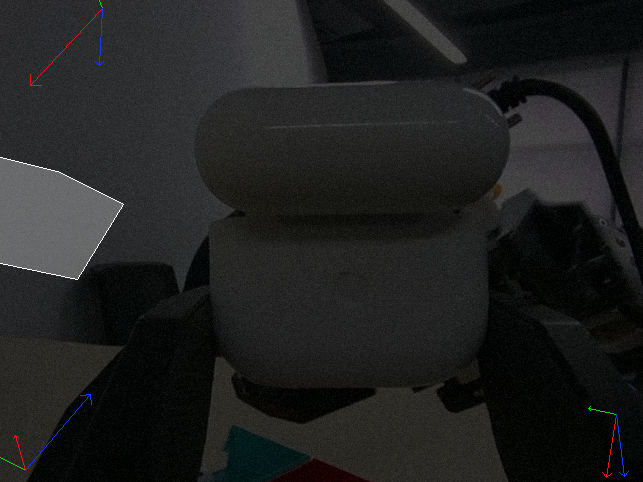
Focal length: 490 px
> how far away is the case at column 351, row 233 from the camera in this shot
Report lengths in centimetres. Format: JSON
{"answer_cm": 8.6}
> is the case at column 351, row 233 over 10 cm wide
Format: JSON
{"answer": false}
